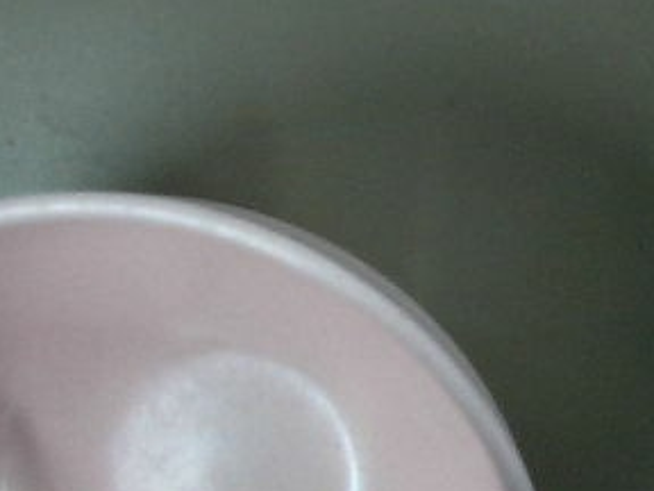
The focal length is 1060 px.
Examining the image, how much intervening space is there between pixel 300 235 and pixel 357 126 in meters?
0.022

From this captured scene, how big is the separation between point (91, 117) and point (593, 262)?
0.089 metres

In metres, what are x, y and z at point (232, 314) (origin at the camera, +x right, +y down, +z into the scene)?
(-0.016, 0.012, 0.184)

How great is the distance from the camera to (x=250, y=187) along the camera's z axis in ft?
0.601

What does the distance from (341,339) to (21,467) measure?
0.062m

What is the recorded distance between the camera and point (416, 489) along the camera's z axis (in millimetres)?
181

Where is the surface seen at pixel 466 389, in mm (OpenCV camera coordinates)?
(20, 21, 154)

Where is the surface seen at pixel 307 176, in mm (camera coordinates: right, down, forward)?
(-3, -12, 181)

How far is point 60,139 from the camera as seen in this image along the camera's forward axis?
185 millimetres

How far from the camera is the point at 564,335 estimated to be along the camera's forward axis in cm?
18.3

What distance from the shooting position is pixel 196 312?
184 mm

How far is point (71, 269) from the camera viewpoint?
0.175 m

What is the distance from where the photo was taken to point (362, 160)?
0.180m

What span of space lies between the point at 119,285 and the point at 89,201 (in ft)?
0.074

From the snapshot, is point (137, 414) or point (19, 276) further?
point (137, 414)

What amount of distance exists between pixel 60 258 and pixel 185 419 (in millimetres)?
39

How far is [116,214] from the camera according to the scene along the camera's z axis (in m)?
0.164

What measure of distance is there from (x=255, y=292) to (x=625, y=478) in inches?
2.94

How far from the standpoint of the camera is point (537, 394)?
0.186m
